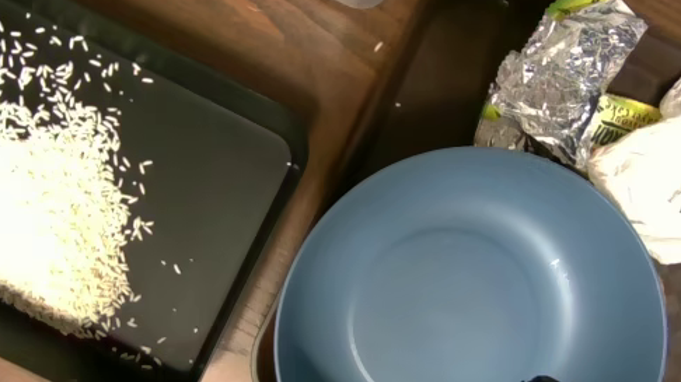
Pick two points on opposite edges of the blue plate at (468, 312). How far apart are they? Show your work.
True span ~ 19.8 cm
Opposite edges: (276, 320), (666, 320)
Apparent span = 666 - 276 = 390 px
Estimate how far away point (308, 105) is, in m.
0.274
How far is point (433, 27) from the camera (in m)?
0.271
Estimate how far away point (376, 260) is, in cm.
27.2
